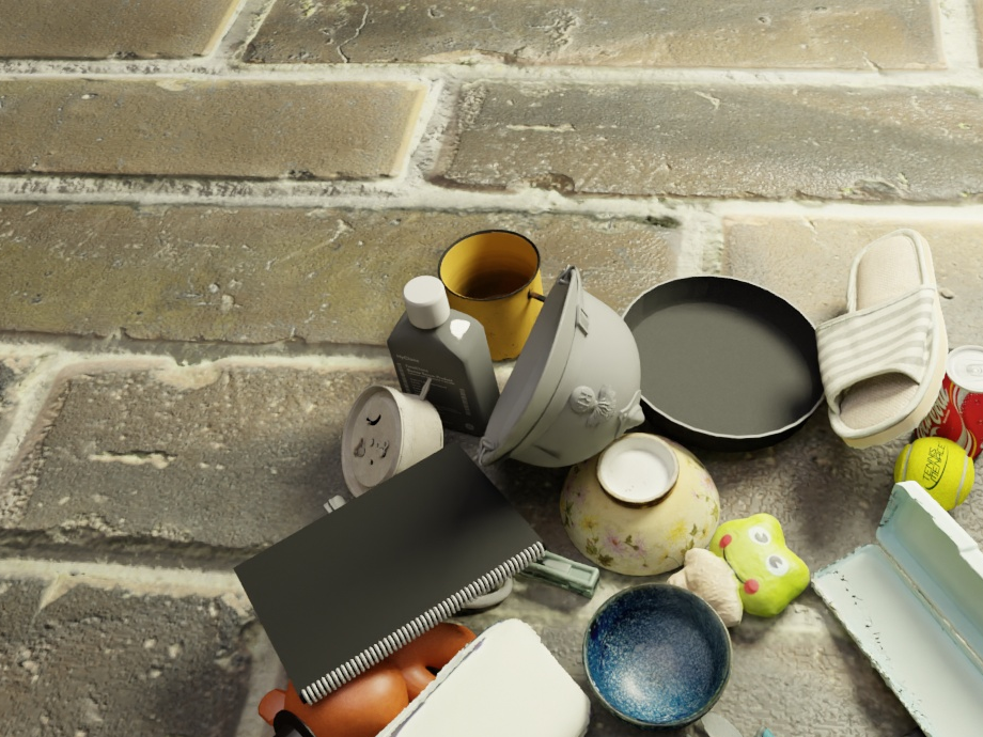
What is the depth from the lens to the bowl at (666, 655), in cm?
76.3
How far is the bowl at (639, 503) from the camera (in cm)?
86.3
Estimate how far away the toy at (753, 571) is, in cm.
81.6
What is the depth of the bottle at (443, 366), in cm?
89.7
